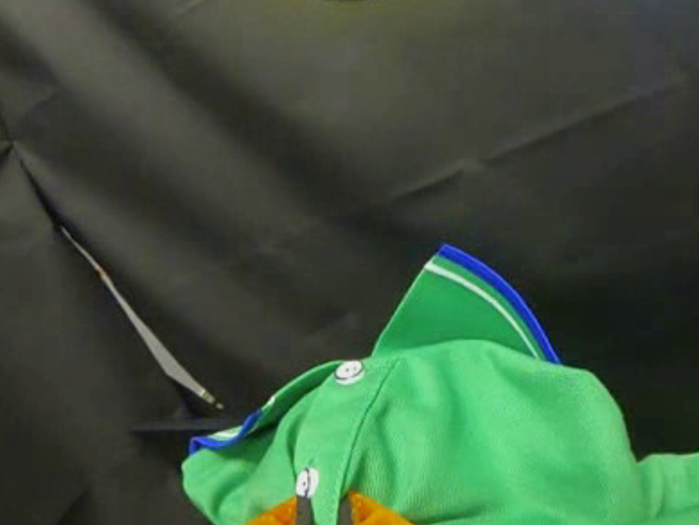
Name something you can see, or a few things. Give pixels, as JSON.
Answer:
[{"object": "green shirt", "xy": [608, 518]}]

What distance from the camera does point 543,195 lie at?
75.5cm

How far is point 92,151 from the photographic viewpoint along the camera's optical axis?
777mm

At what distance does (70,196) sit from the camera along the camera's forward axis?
799 mm

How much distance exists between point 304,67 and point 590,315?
0.581 meters

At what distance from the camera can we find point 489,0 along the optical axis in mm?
641

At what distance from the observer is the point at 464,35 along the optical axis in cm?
67.1

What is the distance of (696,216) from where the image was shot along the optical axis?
2.342ft

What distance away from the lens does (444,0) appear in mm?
652

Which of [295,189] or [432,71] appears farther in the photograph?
[295,189]

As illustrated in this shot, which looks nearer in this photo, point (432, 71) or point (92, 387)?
point (432, 71)

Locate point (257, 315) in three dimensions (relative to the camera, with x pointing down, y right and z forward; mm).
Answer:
(94, -140, 894)

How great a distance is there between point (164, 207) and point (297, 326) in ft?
0.950

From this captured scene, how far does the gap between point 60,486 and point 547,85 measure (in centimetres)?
94.0

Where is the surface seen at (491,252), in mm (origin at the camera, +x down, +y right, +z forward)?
(-16, 200, 814)

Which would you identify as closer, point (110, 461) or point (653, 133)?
point (653, 133)

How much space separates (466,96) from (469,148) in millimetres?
79

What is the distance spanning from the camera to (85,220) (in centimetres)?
81.3
